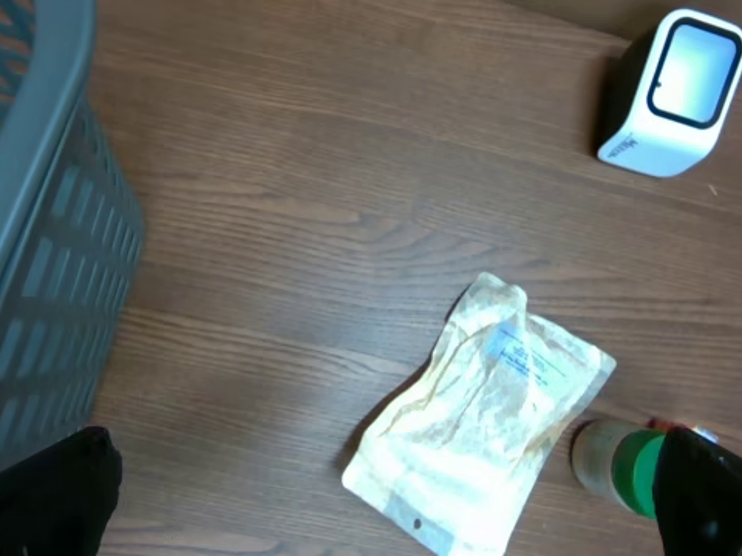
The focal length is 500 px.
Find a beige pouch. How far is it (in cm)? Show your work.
Pixel: (459, 440)
Opposite edges: (419, 379), (541, 466)
Apparent size = sqrt((541 - 419)^2 + (466 - 379)^2) = 150 px
Physical size ≈ 12.3 cm
Depth = focal length * physical size / apparent size = 500 * 12.3 / 150 = 41.0 cm
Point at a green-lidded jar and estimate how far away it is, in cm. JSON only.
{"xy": [617, 447], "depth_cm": 38.6}
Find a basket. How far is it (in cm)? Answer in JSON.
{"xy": [6, 230], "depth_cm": 15.7}
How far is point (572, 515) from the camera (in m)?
0.446
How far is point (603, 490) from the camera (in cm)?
40.9
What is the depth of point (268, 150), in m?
0.452
